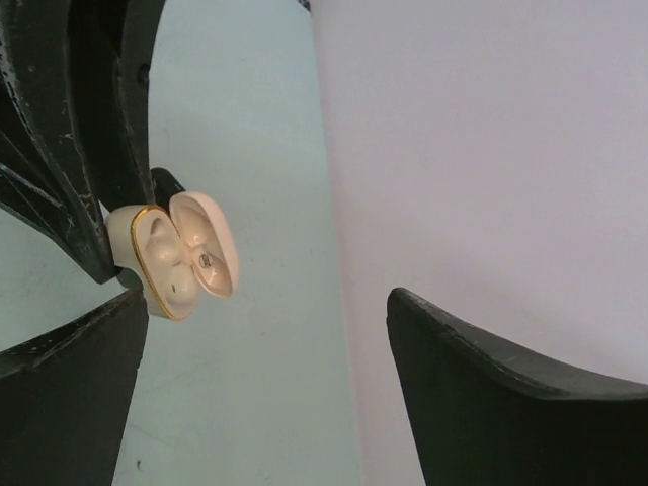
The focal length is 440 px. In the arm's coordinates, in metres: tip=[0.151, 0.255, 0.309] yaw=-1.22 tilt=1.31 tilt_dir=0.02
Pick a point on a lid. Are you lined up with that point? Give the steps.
Lid: at (198, 218)
Spot straight below the gripper: (172, 308)
Error right in the image: about 0.001 m
Error up in the image: about 0.036 m
Image right, in the arm's axes = (cos(yaw), sin(yaw)) = (cos(-1.22), sin(-1.22)) = (0.344, -0.939)
Image up, in the arm's axes = (-sin(yaw), cos(yaw)) = (0.939, 0.344)
Move = error right * image right + error up * image up = 0.001 * (0.344, -0.939) + 0.036 * (0.939, 0.344) = (0.034, 0.011) m
Goal = tip + move = (0.151, 0.255) + (0.034, 0.011) = (0.185, 0.266) m
Distance to move = sqrt(0.034^2 + 0.011^2) = 0.036 m
Lined up (within 0.02 m)? 0.036 >= 0.02, so no
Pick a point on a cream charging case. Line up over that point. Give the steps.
Cream charging case: at (175, 247)
Spot straight below the gripper: (172, 308)
Error right in the image: about -0.003 m
Error up in the image: about 0.024 m
Image right, in the arm's axes = (cos(yaw), sin(yaw)) = (cos(-1.22), sin(-1.22)) = (0.344, -0.939)
Image up, in the arm's axes = (-sin(yaw), cos(yaw)) = (0.939, 0.344)
Move = error right * image right + error up * image up = -0.003 * (0.344, -0.939) + 0.024 * (0.939, 0.344) = (0.022, 0.011) m
Goal = tip + move = (0.151, 0.255) + (0.022, 0.011) = (0.173, 0.266) m
Distance to move = sqrt(0.022^2 + 0.011^2) = 0.025 m
Lined up to begin with (within 0.02 m)? 0.025 >= 0.02, so no
